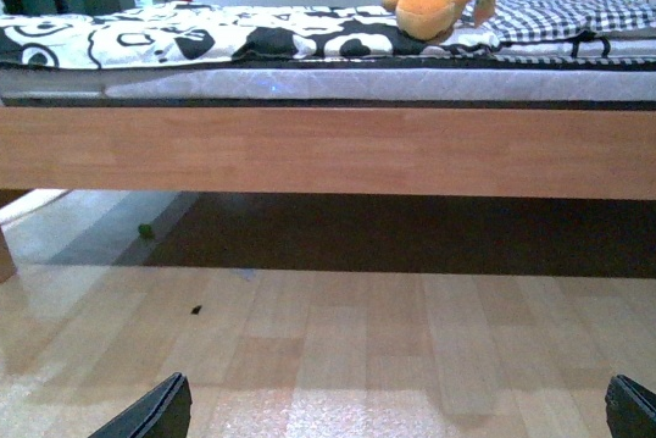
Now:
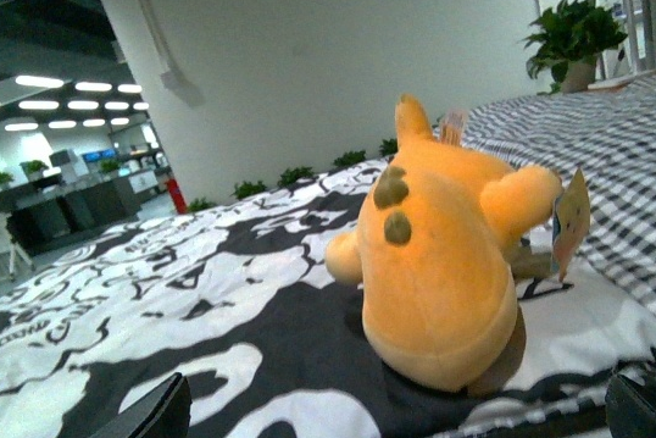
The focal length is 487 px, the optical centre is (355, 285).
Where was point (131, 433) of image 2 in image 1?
on the gripper
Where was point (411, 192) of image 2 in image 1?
out of view
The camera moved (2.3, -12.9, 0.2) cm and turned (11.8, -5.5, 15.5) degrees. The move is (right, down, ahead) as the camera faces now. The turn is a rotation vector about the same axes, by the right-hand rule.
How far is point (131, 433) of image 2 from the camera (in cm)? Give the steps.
In image 1: it moves with the camera, so can't triangulate
Depth ≈ 7.9 cm
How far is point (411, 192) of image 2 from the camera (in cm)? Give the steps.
In image 1: out of view, so can't triangulate
Depth ≈ 29.0 cm
